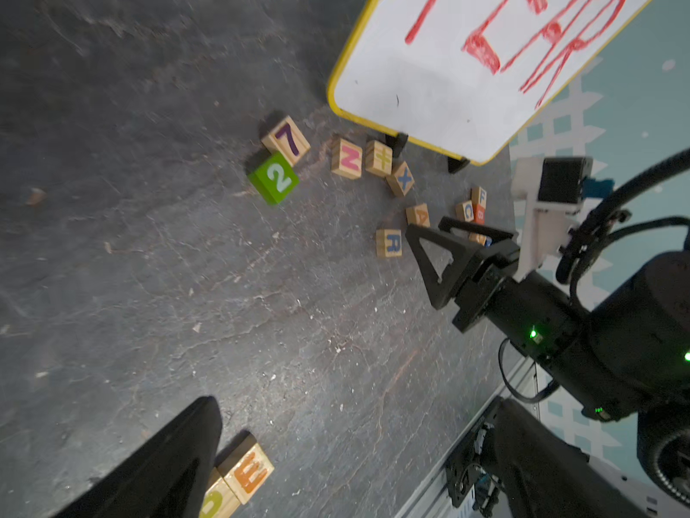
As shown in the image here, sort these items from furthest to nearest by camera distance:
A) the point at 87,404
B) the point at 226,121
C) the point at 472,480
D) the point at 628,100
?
the point at 628,100
the point at 472,480
the point at 226,121
the point at 87,404

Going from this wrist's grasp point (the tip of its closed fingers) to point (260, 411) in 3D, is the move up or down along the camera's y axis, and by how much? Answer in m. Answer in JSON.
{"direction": "down", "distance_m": 0.070}

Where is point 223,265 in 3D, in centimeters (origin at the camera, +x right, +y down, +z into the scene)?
(-9.3, 0.4, 22.5)

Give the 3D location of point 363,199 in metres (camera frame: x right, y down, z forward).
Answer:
(0.021, -0.063, 0.323)

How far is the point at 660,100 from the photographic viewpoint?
0.465 m

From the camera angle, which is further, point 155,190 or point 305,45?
point 305,45

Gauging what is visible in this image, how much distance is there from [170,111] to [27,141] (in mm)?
75

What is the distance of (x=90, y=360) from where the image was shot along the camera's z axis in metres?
0.177

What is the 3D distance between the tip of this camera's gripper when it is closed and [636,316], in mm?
163

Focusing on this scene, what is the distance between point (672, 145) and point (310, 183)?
0.628 metres

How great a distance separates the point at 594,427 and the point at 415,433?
55.6 cm

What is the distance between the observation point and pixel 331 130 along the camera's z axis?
29.4 centimetres

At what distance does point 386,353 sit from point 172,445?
291mm

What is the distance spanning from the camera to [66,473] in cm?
17.1

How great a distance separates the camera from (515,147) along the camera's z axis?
646mm

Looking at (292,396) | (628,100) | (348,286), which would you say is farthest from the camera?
(628,100)

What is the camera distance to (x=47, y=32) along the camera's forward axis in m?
0.164

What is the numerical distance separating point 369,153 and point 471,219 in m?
0.234

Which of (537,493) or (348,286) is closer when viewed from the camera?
(537,493)

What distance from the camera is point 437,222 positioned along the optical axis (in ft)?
1.390

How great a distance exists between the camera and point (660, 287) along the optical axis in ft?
0.477

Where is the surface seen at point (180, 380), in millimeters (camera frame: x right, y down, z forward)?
(-114, 79, 207)

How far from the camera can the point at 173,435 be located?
8.0 cm

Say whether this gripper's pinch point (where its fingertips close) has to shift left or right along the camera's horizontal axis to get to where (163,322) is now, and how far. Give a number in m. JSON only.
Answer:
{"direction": "left", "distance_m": 0.125}

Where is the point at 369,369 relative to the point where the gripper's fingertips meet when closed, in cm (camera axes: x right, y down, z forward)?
(2.5, 6.8, 23.2)

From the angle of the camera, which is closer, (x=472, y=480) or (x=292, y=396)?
(x=292, y=396)

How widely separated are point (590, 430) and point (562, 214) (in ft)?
2.347
